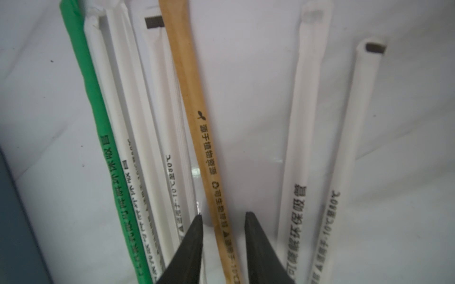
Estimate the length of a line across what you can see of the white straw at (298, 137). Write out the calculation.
True size ≈ 1.2 cm
Edge pixels: (288, 136), (312, 140)
Apparent size = sqrt((312 - 288)^2 + (140 - 136)^2) = 24 px
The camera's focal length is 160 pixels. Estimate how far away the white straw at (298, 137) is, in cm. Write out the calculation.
Distance from the camera = focal length * true size / apparent size = 160 * 1.2 / 24 = 8.0 cm
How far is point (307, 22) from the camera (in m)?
0.077
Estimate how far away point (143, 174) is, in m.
0.099
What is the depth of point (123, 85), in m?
0.092
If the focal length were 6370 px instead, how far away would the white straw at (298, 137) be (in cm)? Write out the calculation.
Distance from the camera = focal length * true size / apparent size = 6370 * 1.2 / 24 = 318.5 cm
